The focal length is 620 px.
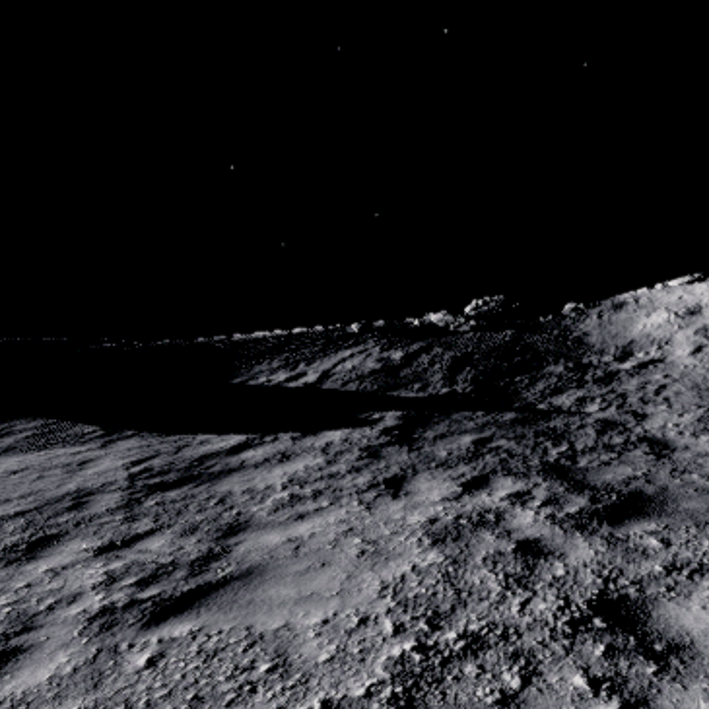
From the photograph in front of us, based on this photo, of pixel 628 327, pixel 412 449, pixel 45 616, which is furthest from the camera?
pixel 628 327

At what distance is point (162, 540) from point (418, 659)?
12.1ft

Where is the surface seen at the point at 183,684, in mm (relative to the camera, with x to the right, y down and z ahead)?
(-1014, 1969, 3707)

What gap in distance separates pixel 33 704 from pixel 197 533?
3.03 m

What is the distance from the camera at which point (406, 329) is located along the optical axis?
22.3 metres

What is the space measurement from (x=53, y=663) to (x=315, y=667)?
5.88 ft

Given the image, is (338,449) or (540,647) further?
(338,449)

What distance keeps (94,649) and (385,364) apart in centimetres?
1310

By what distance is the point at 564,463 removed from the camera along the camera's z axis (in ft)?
27.4

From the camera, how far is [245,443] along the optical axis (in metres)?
11.2

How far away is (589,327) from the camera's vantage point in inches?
723

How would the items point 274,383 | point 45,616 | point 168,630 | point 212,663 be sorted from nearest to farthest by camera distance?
point 212,663
point 168,630
point 45,616
point 274,383

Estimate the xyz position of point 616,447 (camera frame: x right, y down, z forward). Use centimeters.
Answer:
(381, 137, 897)

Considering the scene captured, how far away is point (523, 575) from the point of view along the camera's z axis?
4.81m

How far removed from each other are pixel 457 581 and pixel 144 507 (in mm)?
4555

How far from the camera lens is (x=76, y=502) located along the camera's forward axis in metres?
8.32

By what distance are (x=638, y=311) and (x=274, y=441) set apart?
519 inches

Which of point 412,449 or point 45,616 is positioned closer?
point 45,616

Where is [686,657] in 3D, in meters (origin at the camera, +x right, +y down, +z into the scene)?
(1.87, 1.71, 3.46)

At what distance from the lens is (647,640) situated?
3.69 metres

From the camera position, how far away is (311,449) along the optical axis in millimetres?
10118

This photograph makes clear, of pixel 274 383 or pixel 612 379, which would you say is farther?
pixel 274 383

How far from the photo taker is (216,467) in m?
9.67
